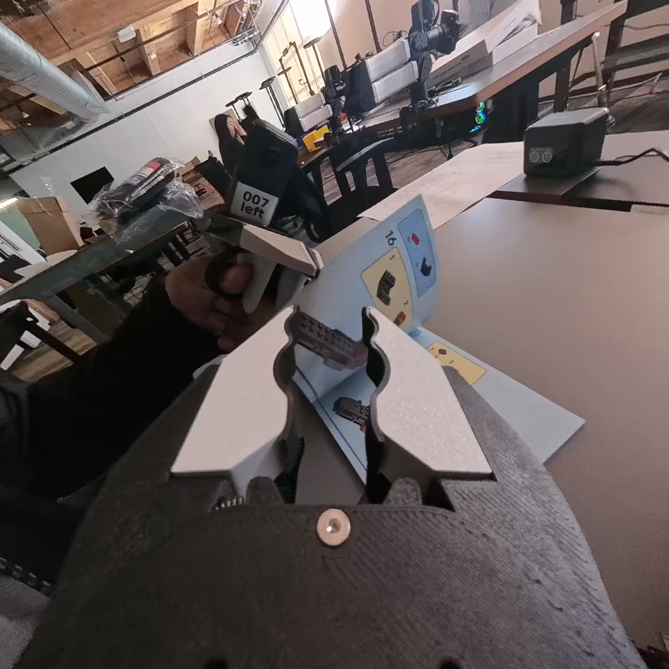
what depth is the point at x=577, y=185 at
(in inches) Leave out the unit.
13.2
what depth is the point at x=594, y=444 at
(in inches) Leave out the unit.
6.1
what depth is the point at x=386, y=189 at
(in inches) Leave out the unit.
59.8
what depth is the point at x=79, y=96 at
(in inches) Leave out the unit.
169.1
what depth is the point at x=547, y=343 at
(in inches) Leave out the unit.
8.2
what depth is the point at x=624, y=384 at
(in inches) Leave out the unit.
6.7
